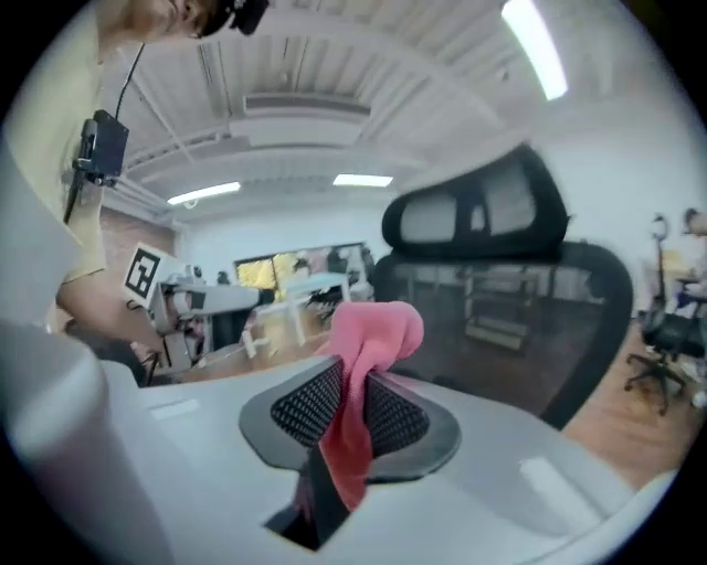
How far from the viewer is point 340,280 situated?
84.76 inches

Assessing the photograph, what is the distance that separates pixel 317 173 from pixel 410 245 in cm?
386.8

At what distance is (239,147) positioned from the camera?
155.8 centimetres

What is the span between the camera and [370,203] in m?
4.600

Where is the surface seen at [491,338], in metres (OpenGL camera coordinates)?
(0.208, -0.095, -0.204)

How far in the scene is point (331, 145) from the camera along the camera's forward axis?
6.979ft

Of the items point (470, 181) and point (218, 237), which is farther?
point (218, 237)

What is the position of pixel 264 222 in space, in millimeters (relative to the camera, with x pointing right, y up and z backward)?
(-2119, 1278, -3541)

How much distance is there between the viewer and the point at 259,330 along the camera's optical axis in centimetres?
259.0

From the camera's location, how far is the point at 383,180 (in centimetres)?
299.6

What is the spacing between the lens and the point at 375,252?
483.2 cm

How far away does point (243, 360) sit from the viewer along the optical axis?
66.41 inches

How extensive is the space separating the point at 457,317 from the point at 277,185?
13.289ft

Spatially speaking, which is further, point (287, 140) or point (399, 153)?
point (399, 153)

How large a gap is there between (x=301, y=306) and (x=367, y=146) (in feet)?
11.593

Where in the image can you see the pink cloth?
(370, 342)

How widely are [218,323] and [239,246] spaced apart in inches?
161.71

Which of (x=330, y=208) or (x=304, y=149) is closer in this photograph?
(x=304, y=149)
